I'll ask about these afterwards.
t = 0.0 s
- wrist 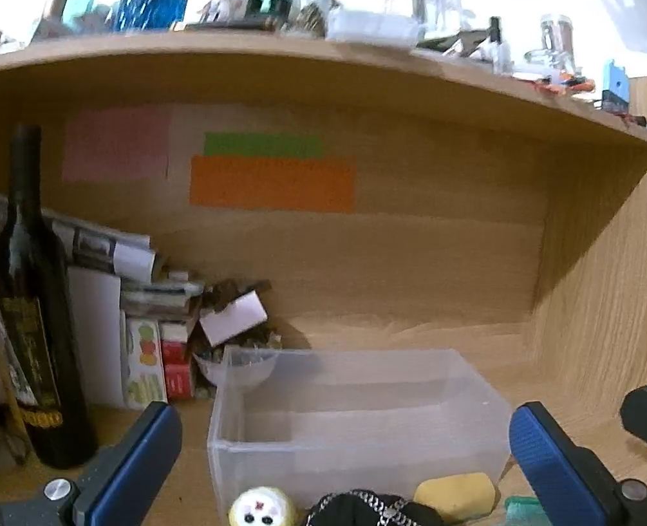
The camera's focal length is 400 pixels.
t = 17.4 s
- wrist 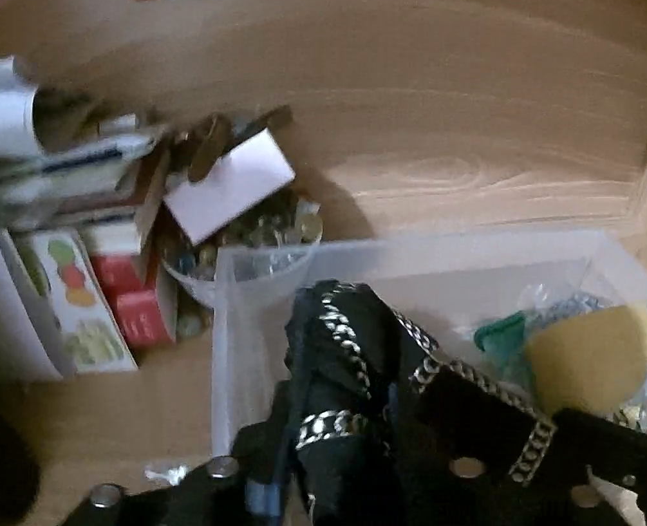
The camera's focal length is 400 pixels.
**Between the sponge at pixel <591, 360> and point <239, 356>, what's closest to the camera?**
Closer: the sponge at pixel <591, 360>

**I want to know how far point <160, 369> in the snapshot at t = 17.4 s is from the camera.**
Approximately 9.0 inches.

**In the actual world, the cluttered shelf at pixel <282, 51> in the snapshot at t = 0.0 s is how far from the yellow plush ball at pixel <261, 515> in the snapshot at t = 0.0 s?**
I'd say 12.5 inches.

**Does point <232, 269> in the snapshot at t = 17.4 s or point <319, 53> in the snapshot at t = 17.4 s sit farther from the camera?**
Point <319, 53> in the snapshot at t = 17.4 s is deeper.

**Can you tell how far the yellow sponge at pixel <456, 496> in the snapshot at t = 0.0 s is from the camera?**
Its depth is about 10.0 inches.

